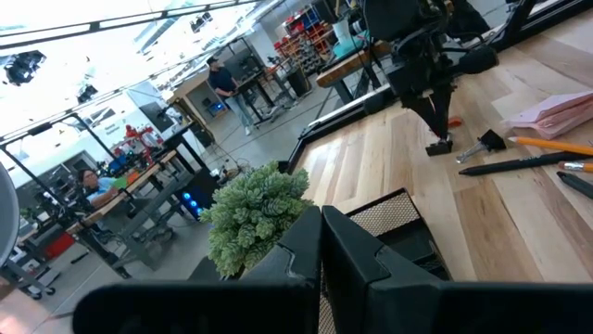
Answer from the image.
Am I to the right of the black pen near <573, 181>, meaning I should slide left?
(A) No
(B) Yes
(A)
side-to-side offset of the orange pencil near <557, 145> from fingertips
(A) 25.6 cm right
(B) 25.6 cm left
(A)
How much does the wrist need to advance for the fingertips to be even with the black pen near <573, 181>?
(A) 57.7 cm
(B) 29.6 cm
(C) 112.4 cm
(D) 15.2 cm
(D)
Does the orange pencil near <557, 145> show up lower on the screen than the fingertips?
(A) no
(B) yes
(A)
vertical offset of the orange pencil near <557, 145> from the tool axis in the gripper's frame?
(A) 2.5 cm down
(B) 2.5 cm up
(A)
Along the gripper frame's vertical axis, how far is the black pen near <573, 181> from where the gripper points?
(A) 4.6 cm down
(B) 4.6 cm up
(A)
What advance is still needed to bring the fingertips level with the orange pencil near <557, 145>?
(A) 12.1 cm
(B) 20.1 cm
(B)
